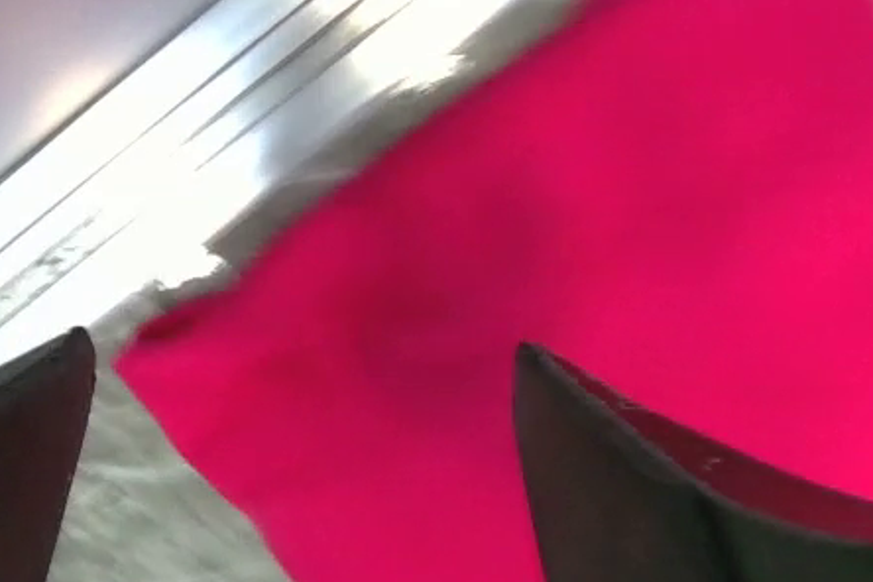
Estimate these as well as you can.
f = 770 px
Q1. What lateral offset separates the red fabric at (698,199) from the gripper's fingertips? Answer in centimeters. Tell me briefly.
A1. Should be 11.8 cm right.

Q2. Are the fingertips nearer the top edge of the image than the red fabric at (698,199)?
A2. No.

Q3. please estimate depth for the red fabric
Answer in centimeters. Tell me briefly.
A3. About 23.7 cm from the camera.

